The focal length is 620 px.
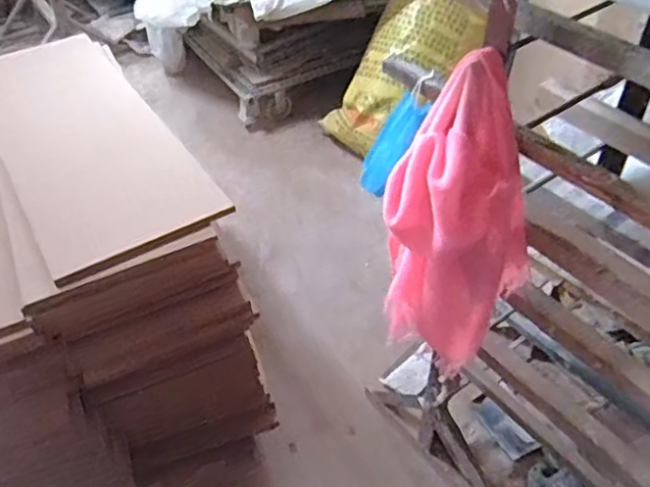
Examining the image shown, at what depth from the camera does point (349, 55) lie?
95.23 inches

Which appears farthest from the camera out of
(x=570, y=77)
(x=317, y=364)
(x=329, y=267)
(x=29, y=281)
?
(x=329, y=267)

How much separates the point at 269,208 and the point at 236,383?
103.5 centimetres

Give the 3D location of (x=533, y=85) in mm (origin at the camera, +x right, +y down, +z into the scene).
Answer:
(401, -305, 1184)

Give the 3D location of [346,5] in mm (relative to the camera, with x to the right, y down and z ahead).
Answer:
(79, -894, 2287)

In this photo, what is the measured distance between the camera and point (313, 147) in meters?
2.434

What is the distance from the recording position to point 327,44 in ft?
7.864

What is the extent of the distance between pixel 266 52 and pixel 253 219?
2.243 ft

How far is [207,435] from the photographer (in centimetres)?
132.8

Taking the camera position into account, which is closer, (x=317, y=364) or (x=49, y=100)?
(x=49, y=100)

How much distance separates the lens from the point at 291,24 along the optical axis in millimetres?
2325

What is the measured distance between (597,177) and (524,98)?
46.9 cm

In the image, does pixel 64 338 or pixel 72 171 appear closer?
pixel 64 338

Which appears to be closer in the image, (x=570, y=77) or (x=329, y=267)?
(x=570, y=77)

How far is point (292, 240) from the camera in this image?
2056 millimetres

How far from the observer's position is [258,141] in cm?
257.5

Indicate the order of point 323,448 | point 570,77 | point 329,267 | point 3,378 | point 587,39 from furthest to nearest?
1. point 329,267
2. point 323,448
3. point 3,378
4. point 570,77
5. point 587,39

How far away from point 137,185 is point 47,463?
619 millimetres

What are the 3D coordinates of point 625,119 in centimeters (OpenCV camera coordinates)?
(54.0, -22.6, 111.5)

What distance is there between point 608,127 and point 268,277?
3.810 ft

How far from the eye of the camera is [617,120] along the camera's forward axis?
3.642ft

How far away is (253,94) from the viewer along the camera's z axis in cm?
246.4

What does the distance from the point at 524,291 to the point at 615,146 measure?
0.348 metres
